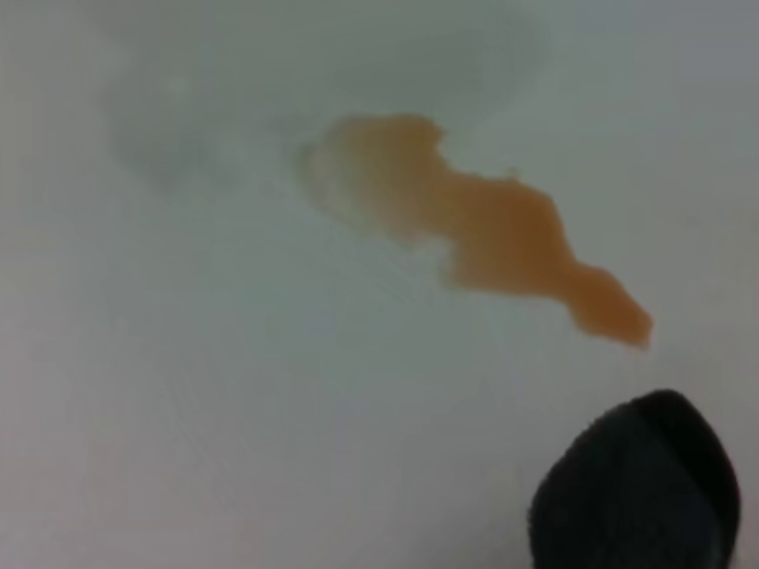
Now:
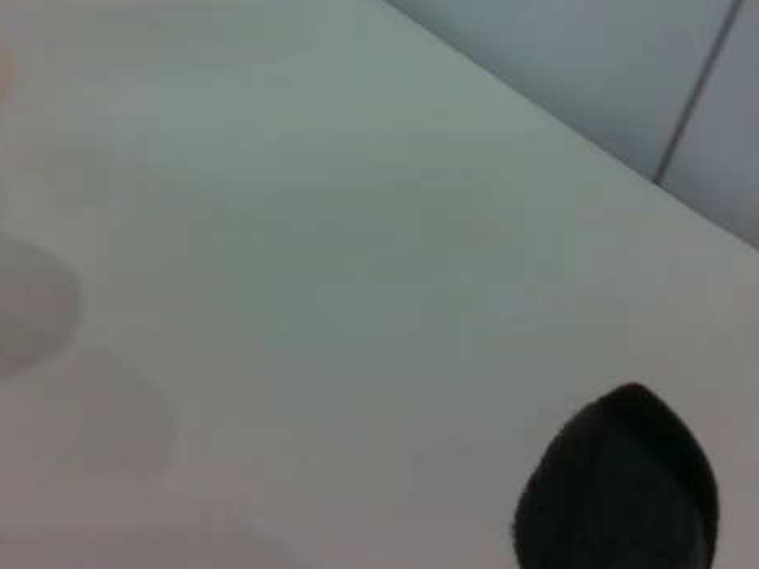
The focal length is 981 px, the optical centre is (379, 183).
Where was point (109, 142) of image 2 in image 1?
out of view
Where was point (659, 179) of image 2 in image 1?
out of view
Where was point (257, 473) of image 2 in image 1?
out of view
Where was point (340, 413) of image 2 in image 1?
out of view
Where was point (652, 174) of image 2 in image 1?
out of view
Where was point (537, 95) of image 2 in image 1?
out of view
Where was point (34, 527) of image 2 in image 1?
out of view
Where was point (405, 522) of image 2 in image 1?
[624, 18]
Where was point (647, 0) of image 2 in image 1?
out of view
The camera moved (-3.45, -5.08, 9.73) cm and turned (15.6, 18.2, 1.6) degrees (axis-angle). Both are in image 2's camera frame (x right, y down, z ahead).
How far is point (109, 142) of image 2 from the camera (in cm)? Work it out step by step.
In image 1: out of view, so can't triangulate
Estimated depth ≈ 38.5 cm
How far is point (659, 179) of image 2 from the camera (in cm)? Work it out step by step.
In image 1: out of view, so can't triangulate
Estimated depth ≈ 45.6 cm
